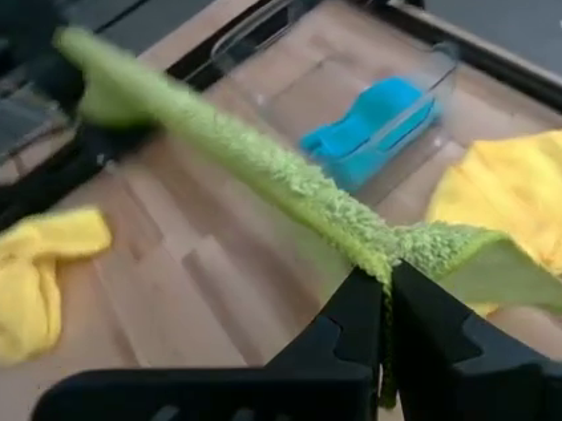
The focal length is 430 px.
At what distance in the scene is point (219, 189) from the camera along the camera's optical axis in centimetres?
55.1

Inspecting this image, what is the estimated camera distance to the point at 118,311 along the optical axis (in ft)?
1.68

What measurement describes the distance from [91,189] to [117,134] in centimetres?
8.4

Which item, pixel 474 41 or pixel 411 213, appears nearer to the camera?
pixel 411 213

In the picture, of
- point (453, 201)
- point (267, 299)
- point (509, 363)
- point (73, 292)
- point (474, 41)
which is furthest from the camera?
point (73, 292)

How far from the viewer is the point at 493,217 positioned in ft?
1.22

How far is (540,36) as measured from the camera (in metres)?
1.60

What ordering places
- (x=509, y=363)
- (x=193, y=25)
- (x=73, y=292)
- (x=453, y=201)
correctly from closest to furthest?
(x=509, y=363) < (x=453, y=201) < (x=73, y=292) < (x=193, y=25)

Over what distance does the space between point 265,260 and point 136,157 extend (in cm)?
28.2

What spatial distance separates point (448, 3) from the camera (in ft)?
6.15

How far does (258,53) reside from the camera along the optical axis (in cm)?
65.6

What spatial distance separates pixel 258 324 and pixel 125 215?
0.838ft

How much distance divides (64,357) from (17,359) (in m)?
0.05

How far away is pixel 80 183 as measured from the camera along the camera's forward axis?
65.1 centimetres

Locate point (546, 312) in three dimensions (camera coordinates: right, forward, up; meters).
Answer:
(0.223, 0.332, -0.087)

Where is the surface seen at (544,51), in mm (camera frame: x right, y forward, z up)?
(1042, 1557, 636)

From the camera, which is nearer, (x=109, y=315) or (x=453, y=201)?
(x=453, y=201)

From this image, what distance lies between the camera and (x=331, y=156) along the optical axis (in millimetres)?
462

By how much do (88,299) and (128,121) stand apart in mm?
247

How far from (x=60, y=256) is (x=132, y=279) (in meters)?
0.11

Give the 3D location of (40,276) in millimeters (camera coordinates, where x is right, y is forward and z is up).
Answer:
(-278, 552, -78)

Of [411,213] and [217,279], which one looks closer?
[411,213]

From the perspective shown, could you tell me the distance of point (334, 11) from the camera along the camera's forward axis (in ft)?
2.11
